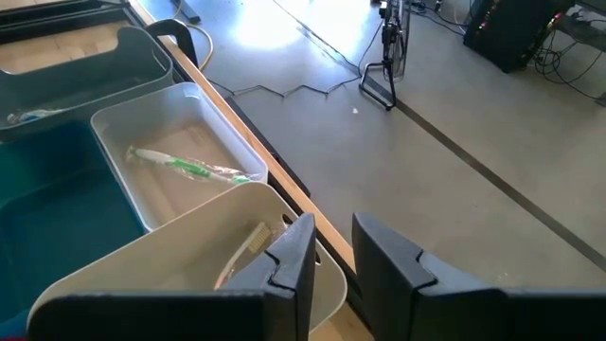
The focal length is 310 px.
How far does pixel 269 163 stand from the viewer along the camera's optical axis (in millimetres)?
394

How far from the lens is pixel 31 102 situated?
40.3cm

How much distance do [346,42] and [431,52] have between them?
2.197 feet

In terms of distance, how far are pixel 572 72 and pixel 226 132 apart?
299.5 cm

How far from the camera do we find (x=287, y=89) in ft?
6.158

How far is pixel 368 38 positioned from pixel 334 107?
905 millimetres

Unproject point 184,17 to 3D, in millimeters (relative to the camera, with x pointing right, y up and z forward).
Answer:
(-938, 1144, 2272)

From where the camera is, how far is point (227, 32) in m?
2.218

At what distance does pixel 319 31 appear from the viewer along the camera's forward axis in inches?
92.71

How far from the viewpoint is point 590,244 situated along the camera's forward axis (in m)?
1.412

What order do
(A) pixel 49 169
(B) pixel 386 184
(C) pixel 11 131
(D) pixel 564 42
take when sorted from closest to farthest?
(C) pixel 11 131
(A) pixel 49 169
(B) pixel 386 184
(D) pixel 564 42

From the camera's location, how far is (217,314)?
0.034 m

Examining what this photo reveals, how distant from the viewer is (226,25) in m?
2.290

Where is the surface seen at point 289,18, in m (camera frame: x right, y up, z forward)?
(-0.159, 1.212, 2.434)

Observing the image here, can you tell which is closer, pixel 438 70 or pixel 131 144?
pixel 131 144

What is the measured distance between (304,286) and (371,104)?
189.2 cm

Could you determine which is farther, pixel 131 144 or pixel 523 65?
pixel 523 65

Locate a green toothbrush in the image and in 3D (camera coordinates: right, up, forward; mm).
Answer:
(189,168), at (-141, 2, 360)
